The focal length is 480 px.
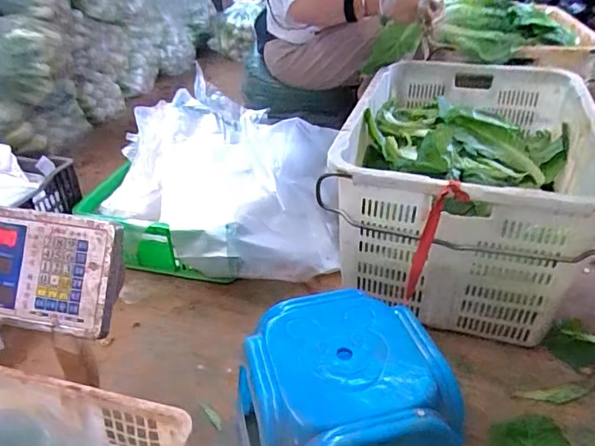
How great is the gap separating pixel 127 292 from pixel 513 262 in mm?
795

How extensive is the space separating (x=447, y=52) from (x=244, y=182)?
2.526 ft

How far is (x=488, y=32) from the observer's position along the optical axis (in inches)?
57.67

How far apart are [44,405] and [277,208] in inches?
26.55

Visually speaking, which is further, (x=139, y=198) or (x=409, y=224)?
(x=139, y=198)

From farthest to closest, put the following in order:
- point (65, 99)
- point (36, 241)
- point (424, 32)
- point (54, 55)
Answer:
point (65, 99) > point (54, 55) > point (424, 32) > point (36, 241)

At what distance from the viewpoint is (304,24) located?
1342 millimetres

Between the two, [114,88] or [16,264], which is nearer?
[16,264]

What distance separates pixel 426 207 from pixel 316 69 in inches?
35.73

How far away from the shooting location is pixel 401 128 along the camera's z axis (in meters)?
1.09

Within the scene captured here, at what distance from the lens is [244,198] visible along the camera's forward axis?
47.91 inches

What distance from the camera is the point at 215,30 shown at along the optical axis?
253.5cm

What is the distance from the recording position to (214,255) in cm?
104.1

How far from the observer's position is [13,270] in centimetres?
61.5

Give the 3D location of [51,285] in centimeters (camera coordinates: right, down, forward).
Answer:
(-31.1, 7.9, 60.3)

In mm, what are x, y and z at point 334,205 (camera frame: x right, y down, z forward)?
(68, -31, 902)

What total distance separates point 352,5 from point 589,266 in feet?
2.74

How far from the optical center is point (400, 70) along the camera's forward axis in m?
1.29

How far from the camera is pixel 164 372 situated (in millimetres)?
922

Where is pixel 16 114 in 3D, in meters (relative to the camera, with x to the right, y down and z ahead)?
(-0.882, -0.341, 1.487)

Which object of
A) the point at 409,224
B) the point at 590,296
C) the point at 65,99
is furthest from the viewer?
the point at 65,99

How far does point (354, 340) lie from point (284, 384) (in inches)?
4.43

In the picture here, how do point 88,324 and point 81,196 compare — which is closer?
point 88,324
